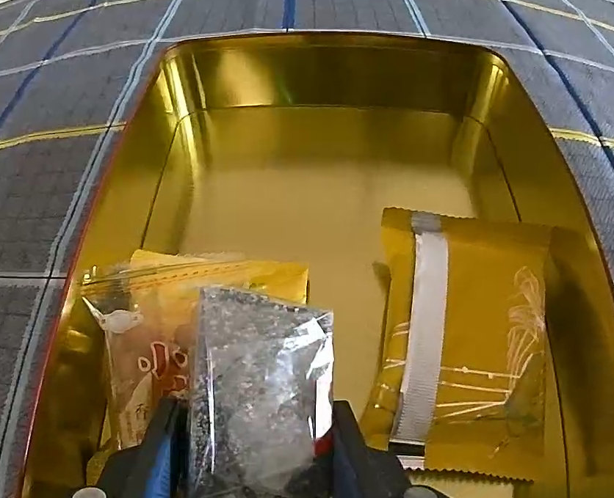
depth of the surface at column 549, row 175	17.0 centimeters
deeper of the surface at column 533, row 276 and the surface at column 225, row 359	The surface at column 533, row 276
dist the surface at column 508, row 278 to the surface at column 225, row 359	11.1 centimeters
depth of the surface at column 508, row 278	15.9 centimeters
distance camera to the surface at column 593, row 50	32.7 centimeters
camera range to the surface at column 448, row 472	13.6 centimeters
